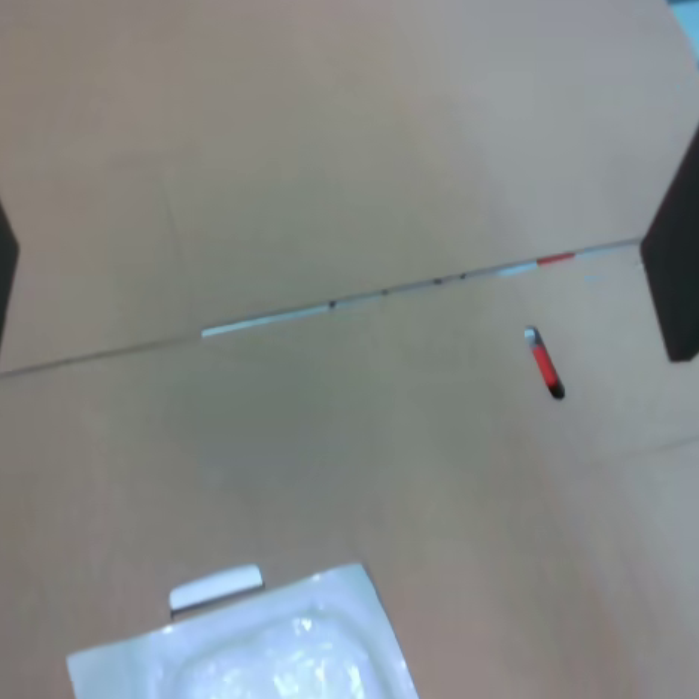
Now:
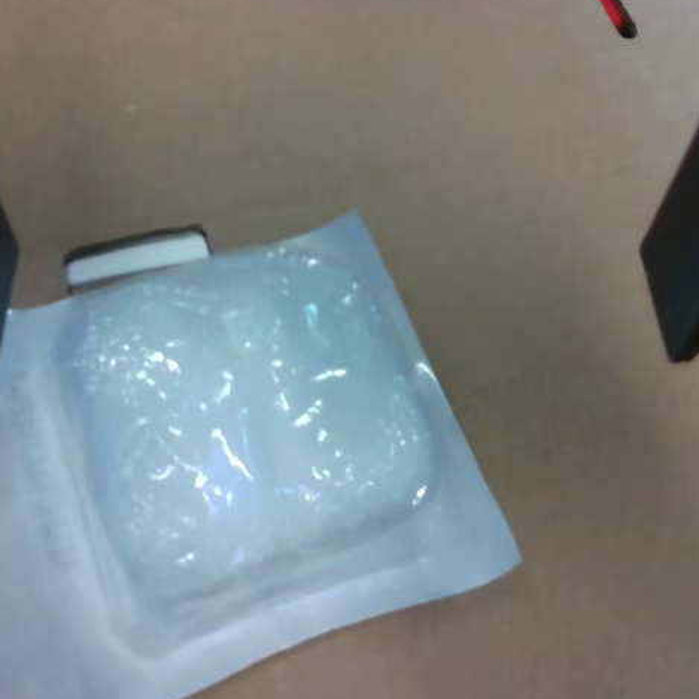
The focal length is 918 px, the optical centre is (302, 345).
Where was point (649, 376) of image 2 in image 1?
[554, 673]
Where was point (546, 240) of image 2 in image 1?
[490, 566]
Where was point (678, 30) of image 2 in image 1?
[595, 389]
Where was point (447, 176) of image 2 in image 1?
[424, 516]
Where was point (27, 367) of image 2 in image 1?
[146, 674]
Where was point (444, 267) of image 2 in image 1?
[419, 589]
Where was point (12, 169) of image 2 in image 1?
[135, 521]
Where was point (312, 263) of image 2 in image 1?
[328, 622]
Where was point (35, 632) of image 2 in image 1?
out of view
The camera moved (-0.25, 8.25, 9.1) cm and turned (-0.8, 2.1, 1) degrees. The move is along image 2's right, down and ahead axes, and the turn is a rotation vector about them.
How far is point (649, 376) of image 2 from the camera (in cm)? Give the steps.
In image 1: (554, 673)
Lens distortion: small
Corrected for the turn = (554, 673) rotated by (0.8, -2.1, -1) degrees = (523, 652)
Disparity in y = 652 - 376 = 276 px
Pixels from centre = 652 - 345 = 307 px
Depth = (focal length * move down - pixels from centre * move ahead) / disparity = (918 * 8.25 - 307 * 9.1) / 276 = (7573.5 - 2793.7) / 276 = 4779.8 / 276 = 17.3 cm
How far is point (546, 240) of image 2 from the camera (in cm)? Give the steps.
In image 1: (490, 566)
Lens distortion: small
Corrected for the turn = (490, 566) rotated by (0.8, -2.1, -1) degrees = (458, 548)
Disparity in y = 548 - 240 = 308 px
Pixels from centre = 548 - 345 = 203 px
Depth = (focal length * move down - pixels from centre * move ahead) / disparity = (918 * 8.25 - 203 * 9.1) / 308 = (7573.5 - 1847.3) / 308 = 5726.2 / 308 = 18.6 cm
